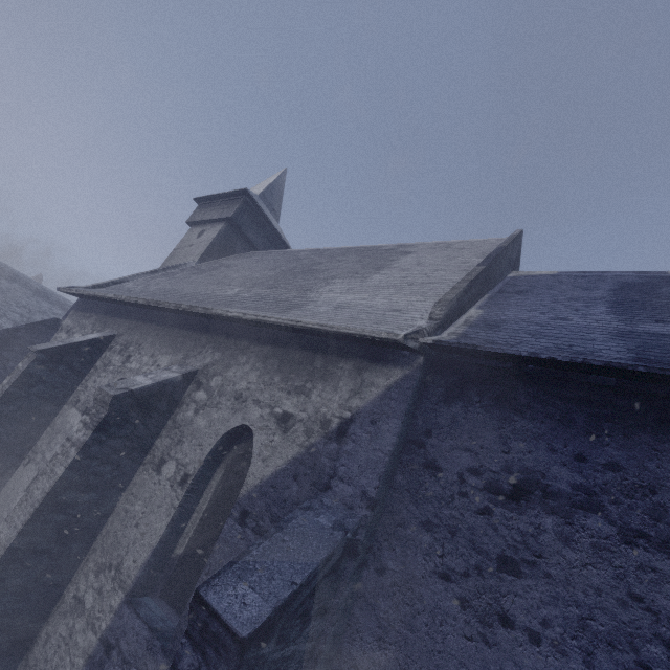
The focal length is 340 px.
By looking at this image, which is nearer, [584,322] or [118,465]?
[584,322]

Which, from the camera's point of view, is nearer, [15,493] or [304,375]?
[304,375]

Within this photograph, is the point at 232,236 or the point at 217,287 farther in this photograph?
the point at 232,236

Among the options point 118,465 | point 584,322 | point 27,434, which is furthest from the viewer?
point 27,434

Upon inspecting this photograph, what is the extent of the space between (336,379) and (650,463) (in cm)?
354

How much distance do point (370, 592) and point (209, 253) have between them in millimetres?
15238

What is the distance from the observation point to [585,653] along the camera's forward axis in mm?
2781

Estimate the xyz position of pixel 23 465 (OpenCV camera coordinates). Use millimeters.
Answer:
(-7321, 3064, 7875)

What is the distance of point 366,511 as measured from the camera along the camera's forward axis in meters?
3.82

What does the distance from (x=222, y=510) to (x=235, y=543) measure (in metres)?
0.88

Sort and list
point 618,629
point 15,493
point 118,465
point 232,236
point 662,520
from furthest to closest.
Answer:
point 232,236 > point 15,493 > point 118,465 > point 662,520 > point 618,629

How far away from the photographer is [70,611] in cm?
499

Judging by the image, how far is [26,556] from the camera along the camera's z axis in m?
4.83

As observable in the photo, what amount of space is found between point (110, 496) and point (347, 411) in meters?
4.41

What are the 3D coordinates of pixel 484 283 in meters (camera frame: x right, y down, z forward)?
(3.06, -1.06, 6.88)

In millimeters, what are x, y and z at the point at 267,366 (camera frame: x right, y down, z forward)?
(-1176, 556, 5832)

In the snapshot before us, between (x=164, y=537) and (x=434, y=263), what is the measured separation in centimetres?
778

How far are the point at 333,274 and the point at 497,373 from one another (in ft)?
18.3

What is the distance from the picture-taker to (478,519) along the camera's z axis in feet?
11.8

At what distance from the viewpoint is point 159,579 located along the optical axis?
4996 mm

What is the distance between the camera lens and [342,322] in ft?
17.0

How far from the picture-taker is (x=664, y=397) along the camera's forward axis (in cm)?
341

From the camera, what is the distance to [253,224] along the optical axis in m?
17.2
